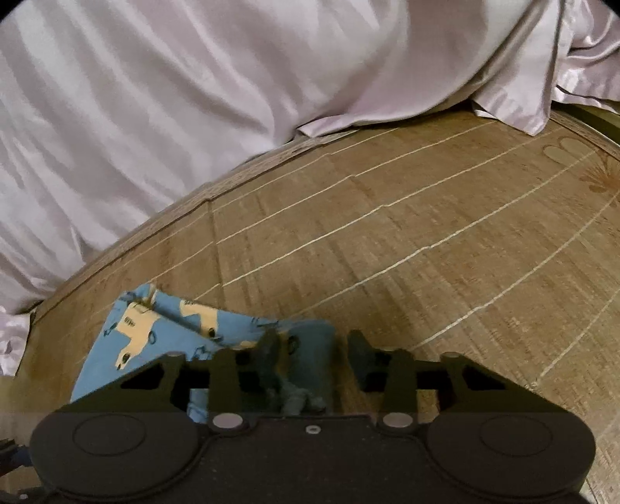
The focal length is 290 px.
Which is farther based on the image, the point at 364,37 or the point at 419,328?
the point at 364,37

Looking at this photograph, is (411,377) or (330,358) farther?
(330,358)

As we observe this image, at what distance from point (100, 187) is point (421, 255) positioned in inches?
16.70

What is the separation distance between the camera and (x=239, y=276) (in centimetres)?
24.2

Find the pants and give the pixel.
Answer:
(174, 321)

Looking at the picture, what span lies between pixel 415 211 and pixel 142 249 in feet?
1.08

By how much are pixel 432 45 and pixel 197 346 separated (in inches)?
14.35

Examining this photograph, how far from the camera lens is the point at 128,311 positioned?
193 mm

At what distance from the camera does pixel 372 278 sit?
198 mm

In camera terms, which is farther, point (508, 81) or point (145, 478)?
point (508, 81)

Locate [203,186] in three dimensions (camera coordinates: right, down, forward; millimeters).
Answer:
(-155, -114, 376)

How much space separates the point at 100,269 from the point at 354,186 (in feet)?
1.23

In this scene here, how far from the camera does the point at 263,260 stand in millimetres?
244

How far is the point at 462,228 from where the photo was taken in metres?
0.20

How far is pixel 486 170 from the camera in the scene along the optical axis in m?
0.23

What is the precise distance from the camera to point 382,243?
0.21 m

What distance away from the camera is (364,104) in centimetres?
32.7

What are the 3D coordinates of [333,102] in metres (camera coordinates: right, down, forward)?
(0.026, -0.216, 0.335)
